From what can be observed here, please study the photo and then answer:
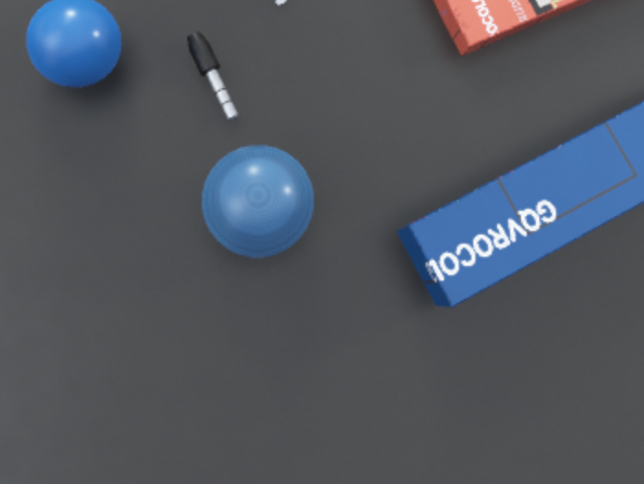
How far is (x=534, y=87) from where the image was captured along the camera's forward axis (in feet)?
1.471

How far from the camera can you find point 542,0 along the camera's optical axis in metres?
0.430

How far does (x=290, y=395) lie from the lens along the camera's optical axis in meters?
0.429

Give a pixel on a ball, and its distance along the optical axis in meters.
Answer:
(74, 41), 0.384 meters

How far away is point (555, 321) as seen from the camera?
442 millimetres

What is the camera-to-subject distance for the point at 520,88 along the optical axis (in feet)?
1.469

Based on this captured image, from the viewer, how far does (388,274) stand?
17.17 inches

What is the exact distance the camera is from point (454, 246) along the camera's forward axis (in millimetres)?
400

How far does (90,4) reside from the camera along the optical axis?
39.3 centimetres

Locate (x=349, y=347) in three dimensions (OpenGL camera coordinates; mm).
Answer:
(15, -55, -433)

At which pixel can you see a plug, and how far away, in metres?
[210,70], 0.426 metres
